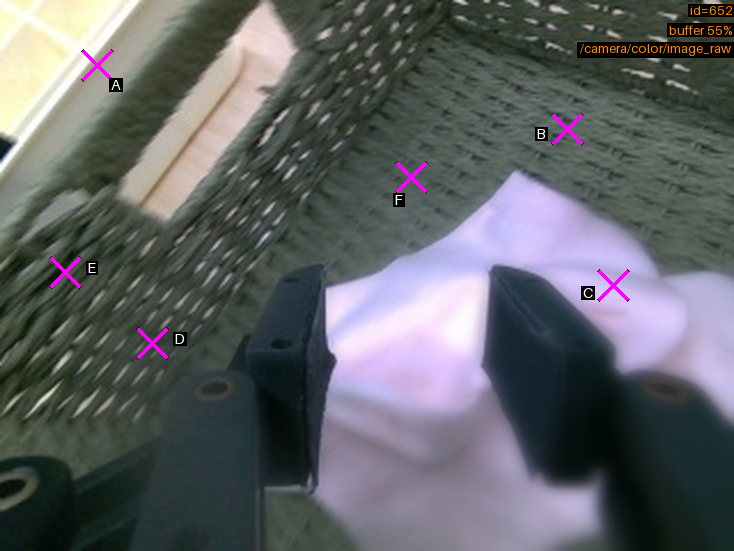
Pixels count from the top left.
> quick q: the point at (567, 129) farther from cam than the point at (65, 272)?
Yes
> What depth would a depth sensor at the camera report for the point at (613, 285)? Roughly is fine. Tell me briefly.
It's about 0.16 meters away.
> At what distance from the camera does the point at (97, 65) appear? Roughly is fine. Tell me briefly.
Its depth is about 0.21 meters.
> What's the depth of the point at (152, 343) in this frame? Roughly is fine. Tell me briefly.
Close to 0.20 meters.
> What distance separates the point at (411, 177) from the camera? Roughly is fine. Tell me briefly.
Somewhere near 0.23 meters.
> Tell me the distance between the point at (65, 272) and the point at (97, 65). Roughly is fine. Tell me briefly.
Close to 0.11 meters.
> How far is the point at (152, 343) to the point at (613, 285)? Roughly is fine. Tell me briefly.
Close to 0.17 meters.
